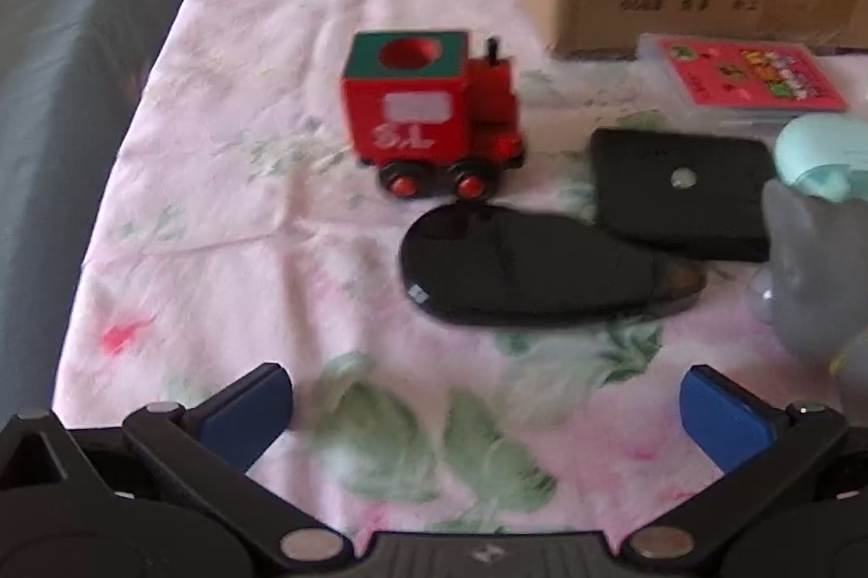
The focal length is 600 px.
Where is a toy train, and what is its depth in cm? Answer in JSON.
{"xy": [434, 116], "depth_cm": 16.3}
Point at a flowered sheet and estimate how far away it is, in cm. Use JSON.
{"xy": [243, 242], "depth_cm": 17.9}
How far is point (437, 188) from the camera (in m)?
0.19
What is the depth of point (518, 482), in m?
0.14
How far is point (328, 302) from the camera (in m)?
0.17
